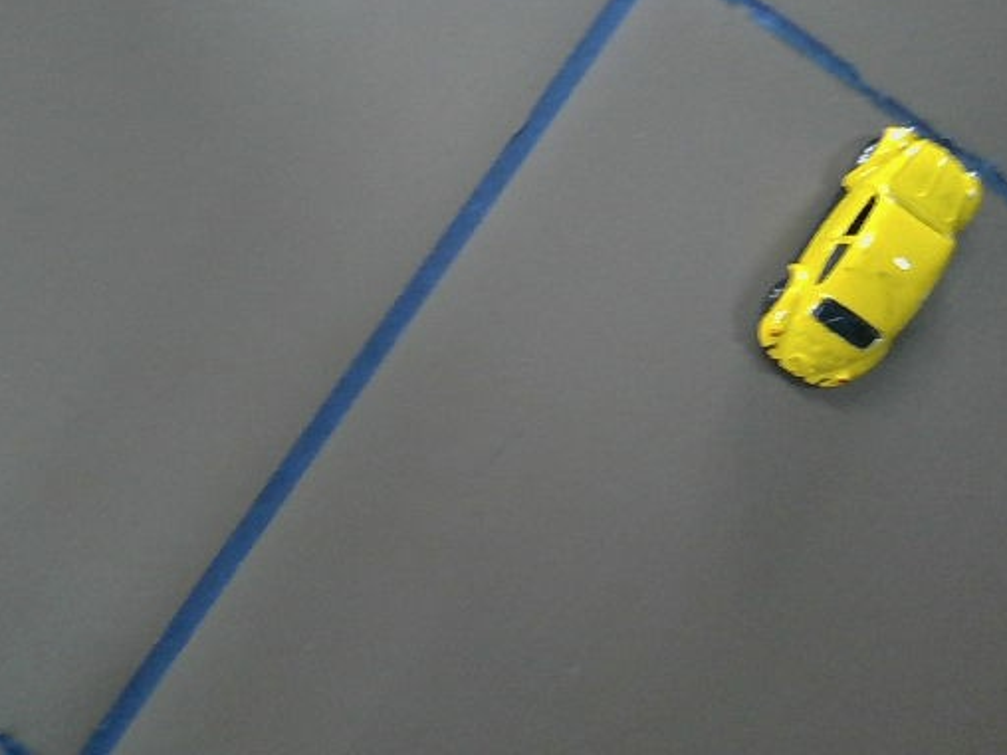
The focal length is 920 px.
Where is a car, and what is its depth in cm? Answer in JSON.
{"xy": [875, 260], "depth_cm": 34.0}
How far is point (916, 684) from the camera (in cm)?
36.6
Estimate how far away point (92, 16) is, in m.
0.368
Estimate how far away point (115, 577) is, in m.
0.350
